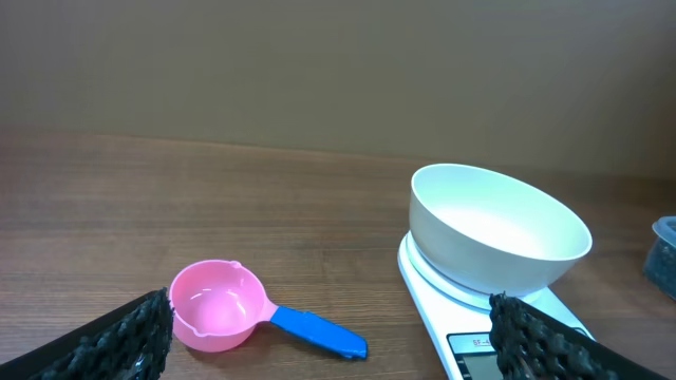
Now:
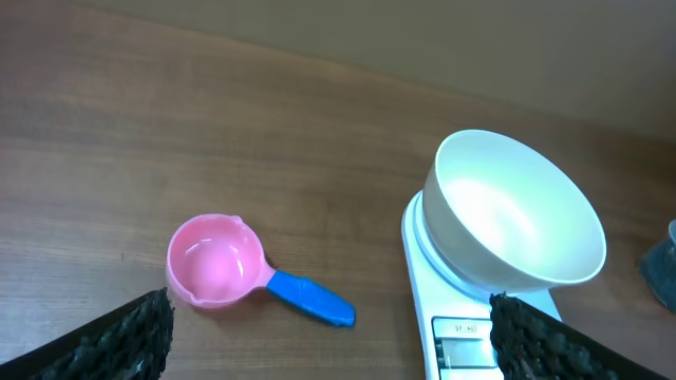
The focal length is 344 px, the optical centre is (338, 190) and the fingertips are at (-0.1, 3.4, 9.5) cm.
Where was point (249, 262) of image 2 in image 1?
[251, 303]
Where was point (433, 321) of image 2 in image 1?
[449, 338]
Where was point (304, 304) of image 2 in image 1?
[310, 336]
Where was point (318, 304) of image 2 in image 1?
[325, 337]
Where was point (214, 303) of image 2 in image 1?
[218, 338]
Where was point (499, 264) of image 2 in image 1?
[491, 254]
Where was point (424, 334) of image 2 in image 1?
[441, 352]
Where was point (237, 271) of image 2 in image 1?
[239, 313]
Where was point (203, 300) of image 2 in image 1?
[206, 333]
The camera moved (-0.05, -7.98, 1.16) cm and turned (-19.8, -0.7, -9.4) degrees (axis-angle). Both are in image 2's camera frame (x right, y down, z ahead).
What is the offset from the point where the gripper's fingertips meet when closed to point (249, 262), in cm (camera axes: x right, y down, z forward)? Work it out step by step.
Match in image 1: (251, 303)
Lens distortion: small
Without the rotation = (251, 303) rotated by (19.8, 0.7, 9.4) degrees = (252, 166)
Parallax in y = 166 − 262 = -96 px
Pixels from centre = 166 − 190 = -24 px
Depth = (focal length × move down − pixels from centre × move ahead) ÷ parallax = (344 × (-7.98) − (-24) × 1.16) ÷ (-96) = (-2745.12 − (-27.84)) ÷ (-96) = -2717.28 ÷ (-96) = 28.3 cm
Right of the camera = (x − centre x) × depth ÷ focal length = (249 − 338) × 28.3 ÷ 344 = -7.3 cm
Down from the camera = (y − centre y) × depth ÷ focal length = (262 − 190) × 28.3 ÷ 344 = 5.9 cm
Offset = (right, down, depth) − fingertips = (-7.3, 5.9, 28.3) − (-0.1, 3.4, 9.5) = (-7.2, 2.5, 18.8) cm
Would the fingertips close on that exact spot? no
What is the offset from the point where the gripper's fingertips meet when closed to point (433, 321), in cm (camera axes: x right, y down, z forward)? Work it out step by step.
Match in image 1: (449, 338)
Lens distortion: small
Without the rotation = (449, 338) rotated by (19.8, 0.7, 9.4) degrees = (429, 226)
Parallax in y = 226 − 321 = -95 px
Pixels from centre = 226 − 190 = 36 px
Depth = (focal length × move down − pixels from centre × move ahead) ÷ parallax = (344 × (-7.98) − 36 × 1.16) ÷ (-95) = (-2745.12 − 41.76) ÷ (-95) = -2786.88 ÷ (-95) = 29.3 cm
Right of the camera = (x − centre x) × depth ÷ focal length = (433 − 338) × 29.3 ÷ 344 = 8.1 cm
Down from the camera = (y − centre y) × depth ÷ focal length = (321 − 190) × 29.3 ÷ 344 = 11.2 cm
Offset = (right, down, depth) − fingertips = (8.1, 11.2, 29.3) − (-0.1, 3.4, 9.5) = (8.2, 7.8, 19.8) cm
Would the fingertips close on that exact spot? no
